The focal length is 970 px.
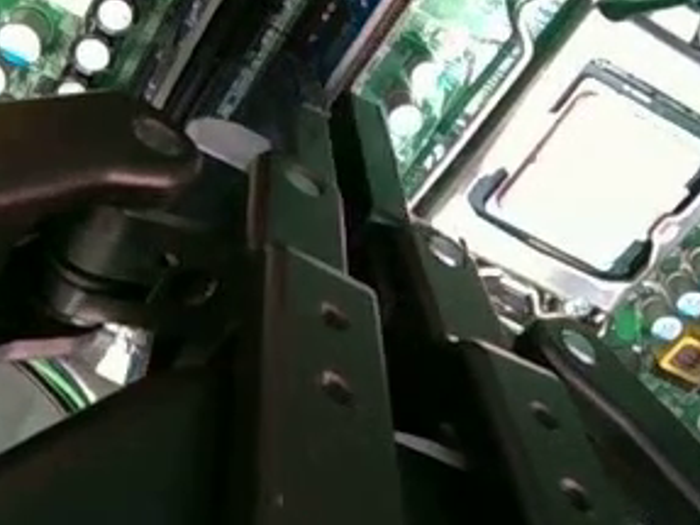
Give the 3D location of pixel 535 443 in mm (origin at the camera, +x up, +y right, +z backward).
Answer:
(-17, 17, -94)

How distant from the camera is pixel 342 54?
0.168 m

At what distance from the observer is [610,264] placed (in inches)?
7.92

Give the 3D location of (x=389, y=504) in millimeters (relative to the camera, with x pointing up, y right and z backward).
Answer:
(-19, 3, -77)

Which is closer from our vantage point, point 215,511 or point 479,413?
point 215,511

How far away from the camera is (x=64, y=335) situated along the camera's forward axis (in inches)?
4.28

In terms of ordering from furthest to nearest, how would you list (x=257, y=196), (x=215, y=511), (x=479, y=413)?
(x=257, y=196), (x=479, y=413), (x=215, y=511)

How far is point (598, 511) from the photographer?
0.090 metres

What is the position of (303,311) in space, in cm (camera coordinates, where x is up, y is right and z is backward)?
(-0.5, -0.5, -9.5)

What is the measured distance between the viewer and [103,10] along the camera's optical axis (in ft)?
0.518

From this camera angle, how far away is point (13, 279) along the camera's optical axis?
0.352 feet

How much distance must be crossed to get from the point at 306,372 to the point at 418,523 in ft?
0.054

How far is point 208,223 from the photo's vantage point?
0.114m

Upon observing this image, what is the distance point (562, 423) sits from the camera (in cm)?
9.9

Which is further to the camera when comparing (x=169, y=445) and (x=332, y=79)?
(x=332, y=79)

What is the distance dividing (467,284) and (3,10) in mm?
99

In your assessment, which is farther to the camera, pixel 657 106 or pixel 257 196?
pixel 657 106

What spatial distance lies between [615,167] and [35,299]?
11.9 centimetres

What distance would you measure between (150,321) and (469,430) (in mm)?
39

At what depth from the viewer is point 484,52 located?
0.178 meters

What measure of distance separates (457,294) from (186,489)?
0.182ft

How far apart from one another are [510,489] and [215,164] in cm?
6.0

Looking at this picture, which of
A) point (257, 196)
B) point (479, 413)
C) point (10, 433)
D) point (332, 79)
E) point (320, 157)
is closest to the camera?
point (479, 413)
